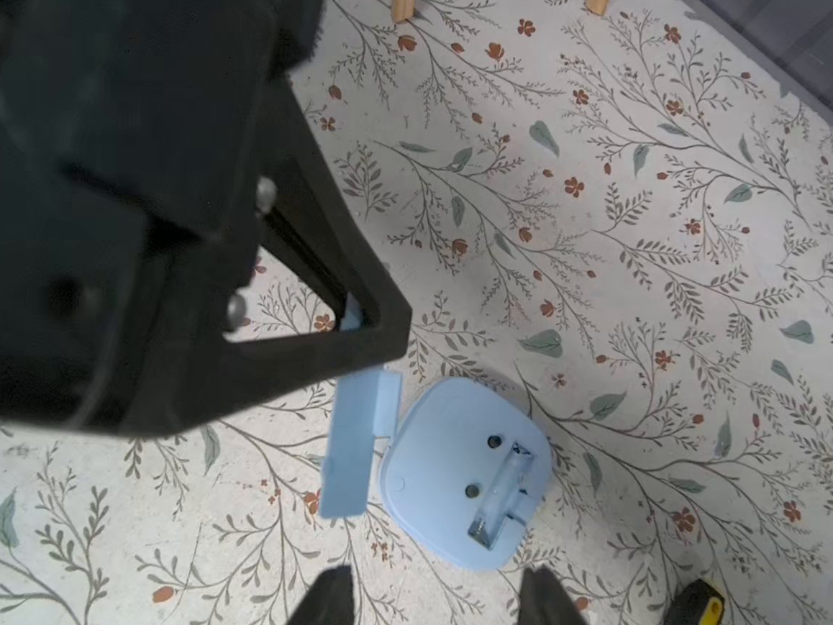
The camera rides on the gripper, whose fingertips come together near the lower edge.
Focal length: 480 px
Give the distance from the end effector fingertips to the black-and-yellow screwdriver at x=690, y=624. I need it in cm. About 29.5cm.
